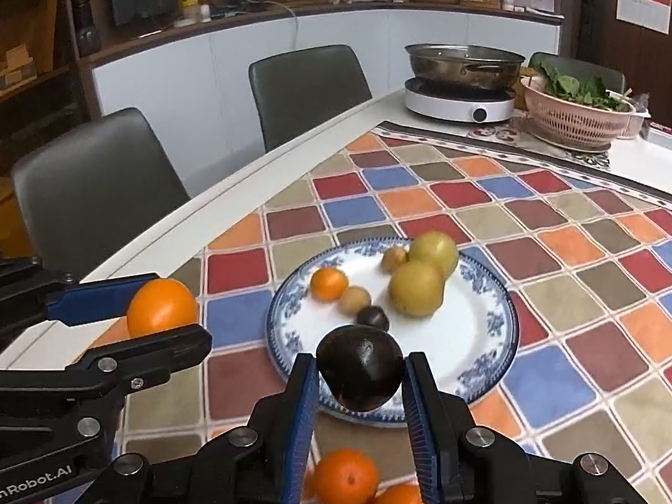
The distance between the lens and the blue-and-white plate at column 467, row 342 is 310 mm.
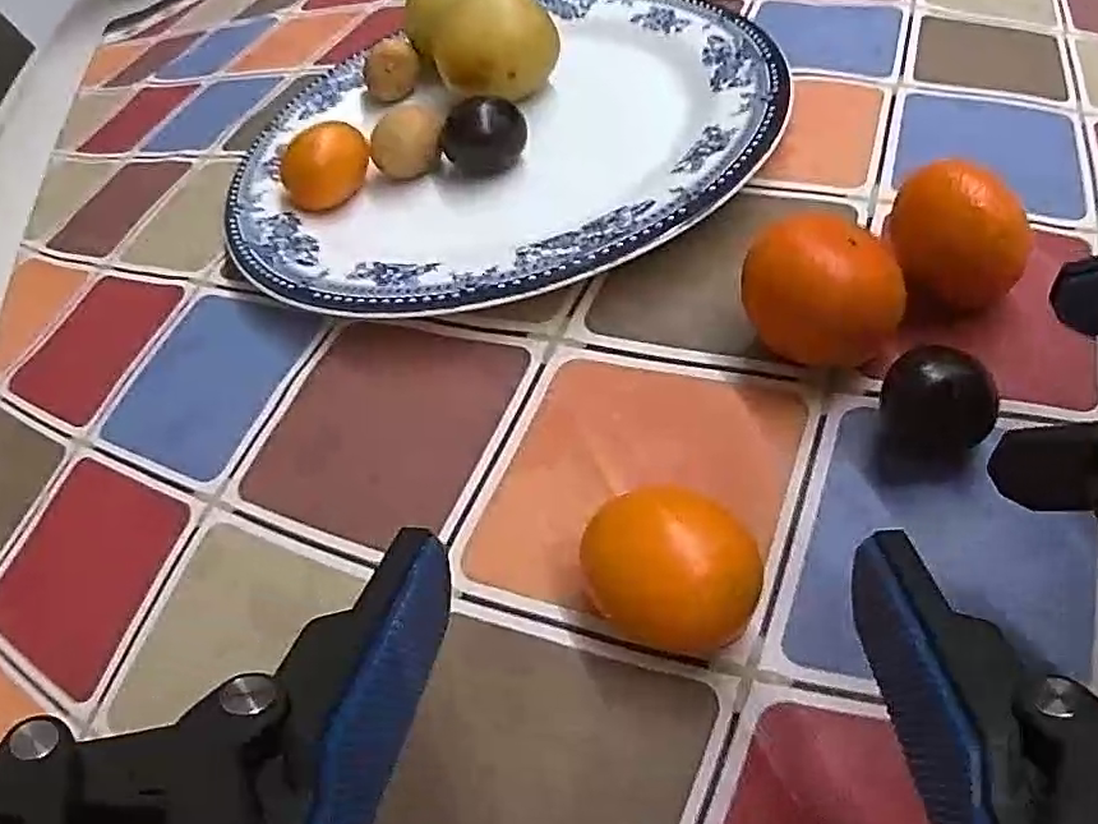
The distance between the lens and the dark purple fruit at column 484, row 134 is 256 mm.
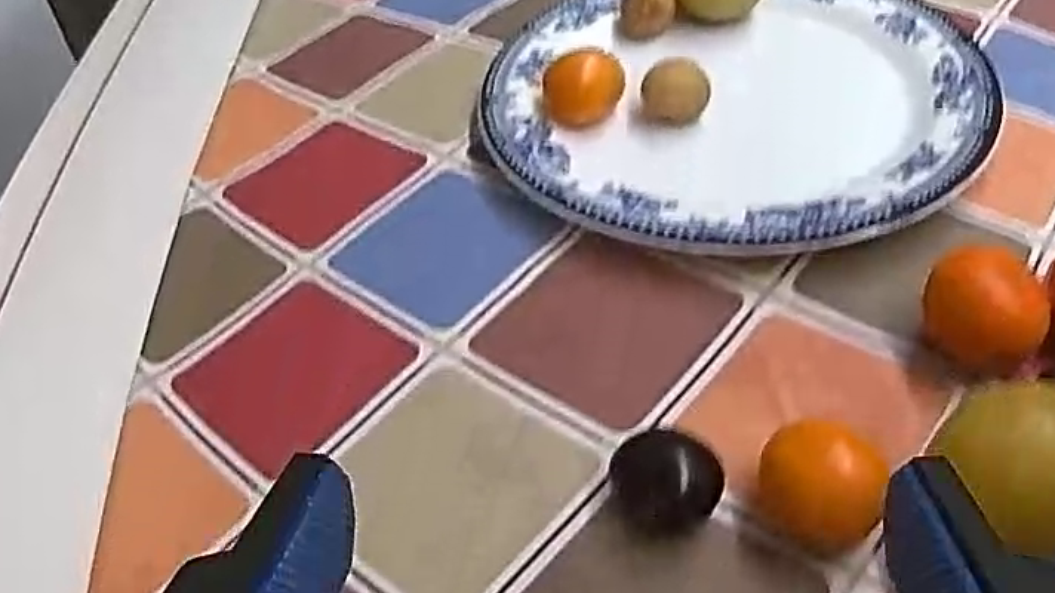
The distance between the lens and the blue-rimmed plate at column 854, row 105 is 370 mm.
